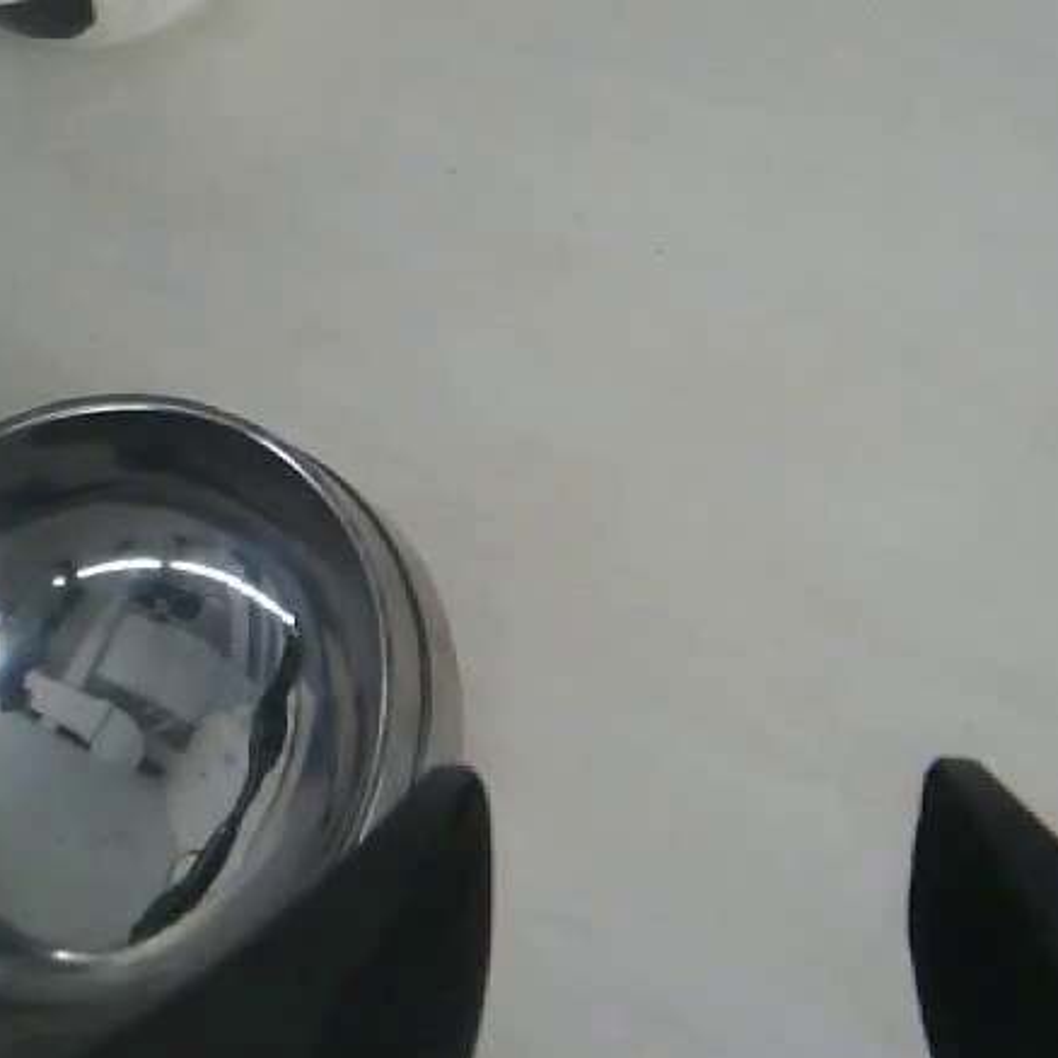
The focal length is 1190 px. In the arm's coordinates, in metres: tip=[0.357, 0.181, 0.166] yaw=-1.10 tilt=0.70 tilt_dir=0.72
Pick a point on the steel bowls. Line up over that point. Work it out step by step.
Steel bowls: at (158, 725)
Going straight down, the gripper lands at: (833, 887)
Error right in the picture: about -0.147 m
Error up in the picture: about 0.033 m
Picture right, in the arm's axes = (cos(yaw), sin(yaw)) = (cos(-1.10), sin(-1.10)) = (0.454, -0.891)
Picture up, in the arm's axes = (-sin(yaw), cos(yaw)) = (0.891, 0.454)
Move = error right * picture right + error up * picture up = -0.147 * (0.454, -0.891) + 0.033 * (0.891, 0.454) = (-0.037, 0.146) m
New position = tip + move = (0.357, 0.181) + (-0.037, 0.146) = (0.320, 0.327) m
Distance to move = sqrt((-0.037)^2 + 0.146^2) = 0.151 m
Lined up before moving (within 0.02 m)? 0.151 >= 0.02, so no
